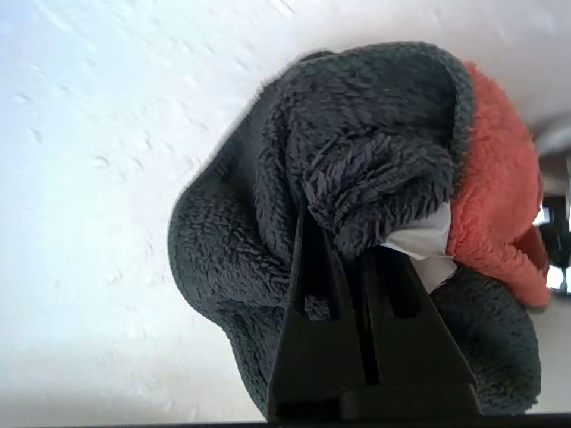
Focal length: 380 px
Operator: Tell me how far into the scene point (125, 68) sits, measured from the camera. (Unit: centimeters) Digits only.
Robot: 21.3
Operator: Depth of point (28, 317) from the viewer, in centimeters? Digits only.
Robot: 23.1
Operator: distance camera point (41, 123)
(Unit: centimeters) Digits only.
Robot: 21.7
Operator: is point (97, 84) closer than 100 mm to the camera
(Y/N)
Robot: N
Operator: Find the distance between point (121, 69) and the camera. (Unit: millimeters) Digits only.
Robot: 213
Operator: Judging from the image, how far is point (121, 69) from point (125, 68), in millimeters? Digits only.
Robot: 3
